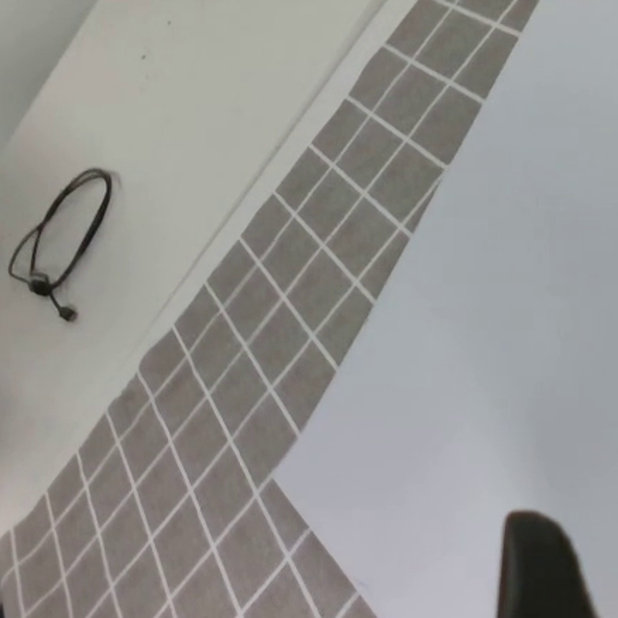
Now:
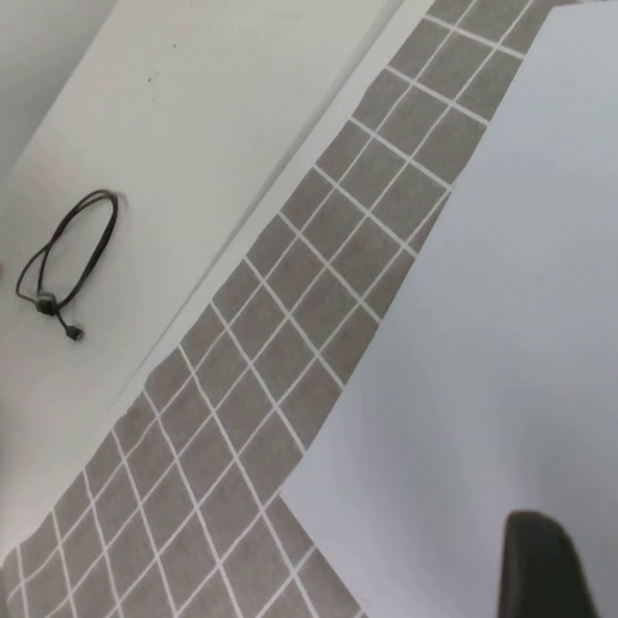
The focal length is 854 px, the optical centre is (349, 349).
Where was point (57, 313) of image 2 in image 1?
[50, 294]
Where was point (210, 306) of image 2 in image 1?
[205, 288]
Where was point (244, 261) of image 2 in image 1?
[239, 242]
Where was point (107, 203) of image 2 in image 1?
[101, 182]
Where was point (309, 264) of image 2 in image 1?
[305, 245]
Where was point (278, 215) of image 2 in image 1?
[274, 195]
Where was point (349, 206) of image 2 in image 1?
[345, 186]
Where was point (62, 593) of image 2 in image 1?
[56, 575]
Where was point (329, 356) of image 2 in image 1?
[324, 338]
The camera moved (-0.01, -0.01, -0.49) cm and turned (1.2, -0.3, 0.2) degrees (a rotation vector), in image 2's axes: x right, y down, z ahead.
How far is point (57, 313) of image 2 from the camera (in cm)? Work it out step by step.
In image 1: (50, 294)
Lens distortion: small
Without the rotation = (50, 294) rotated by (-1.2, 0.3, -0.2) degrees = (55, 313)
Shift in x = 55 - 57 = -2 px, too small to triangulate
Depth: about 76.8 cm
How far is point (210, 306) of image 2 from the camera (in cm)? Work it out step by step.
In image 1: (205, 288)
Lens distortion: small
Without the rotation = (205, 288) rotated by (-1.2, 0.3, -0.2) degrees = (210, 306)
Shift in x = 210 - 210 = 0 px, too small to triangulate
Depth: about 56.8 cm
